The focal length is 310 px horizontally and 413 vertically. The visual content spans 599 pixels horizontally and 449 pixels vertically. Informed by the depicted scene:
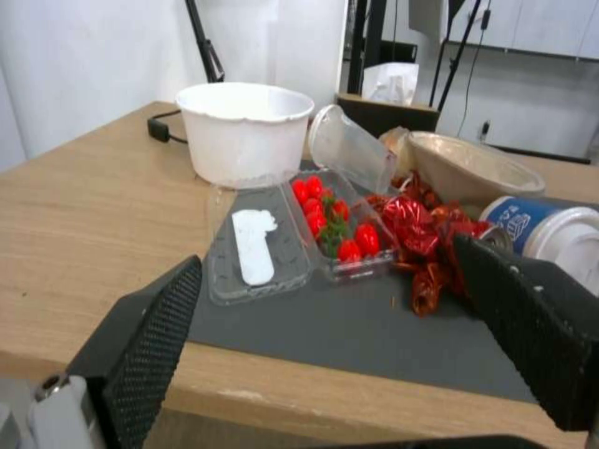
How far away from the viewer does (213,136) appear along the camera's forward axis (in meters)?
0.42

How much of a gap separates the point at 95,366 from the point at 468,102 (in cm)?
319.1

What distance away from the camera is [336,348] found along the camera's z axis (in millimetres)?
256

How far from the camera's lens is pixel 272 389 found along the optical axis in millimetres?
222

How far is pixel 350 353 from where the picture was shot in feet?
0.83

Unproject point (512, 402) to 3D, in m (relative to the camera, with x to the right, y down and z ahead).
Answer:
(0.162, 0.100, 0.232)

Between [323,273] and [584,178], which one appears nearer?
[323,273]

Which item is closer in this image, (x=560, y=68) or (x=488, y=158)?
(x=488, y=158)

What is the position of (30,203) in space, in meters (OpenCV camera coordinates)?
(-0.340, -0.025, 0.373)

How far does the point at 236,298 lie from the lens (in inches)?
11.00

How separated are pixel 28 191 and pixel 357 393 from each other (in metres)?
0.46

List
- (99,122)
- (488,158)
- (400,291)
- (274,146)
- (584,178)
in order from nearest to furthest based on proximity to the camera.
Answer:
1. (400,291)
2. (274,146)
3. (488,158)
4. (584,178)
5. (99,122)

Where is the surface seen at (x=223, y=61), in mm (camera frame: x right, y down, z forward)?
(-197, -316, 754)

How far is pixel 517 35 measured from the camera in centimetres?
218.4

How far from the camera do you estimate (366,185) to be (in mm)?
491

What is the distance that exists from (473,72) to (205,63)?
2729 mm

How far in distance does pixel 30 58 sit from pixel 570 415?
44.26 inches

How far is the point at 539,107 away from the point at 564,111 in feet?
0.72

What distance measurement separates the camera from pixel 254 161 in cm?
43.5

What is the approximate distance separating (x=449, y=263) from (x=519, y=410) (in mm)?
107

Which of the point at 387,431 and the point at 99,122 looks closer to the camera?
the point at 387,431

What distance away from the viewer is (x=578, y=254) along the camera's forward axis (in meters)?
0.29

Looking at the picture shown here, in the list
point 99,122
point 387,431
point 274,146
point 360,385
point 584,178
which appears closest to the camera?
point 387,431
